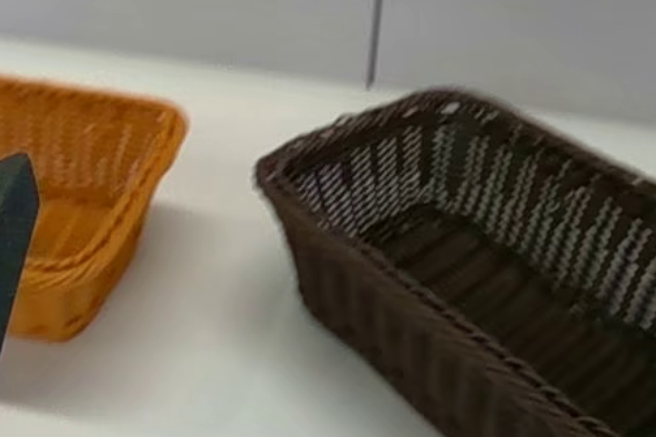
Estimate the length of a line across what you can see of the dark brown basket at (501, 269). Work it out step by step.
Real span: about 18.1 cm
Opposite edges: (416, 409), (631, 172)
Span in pixels = sqrt((631 - 416)^2 + (409 - 172)^2) = 320 px
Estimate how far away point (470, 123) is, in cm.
54.4
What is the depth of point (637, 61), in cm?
66.8
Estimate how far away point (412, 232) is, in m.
0.566
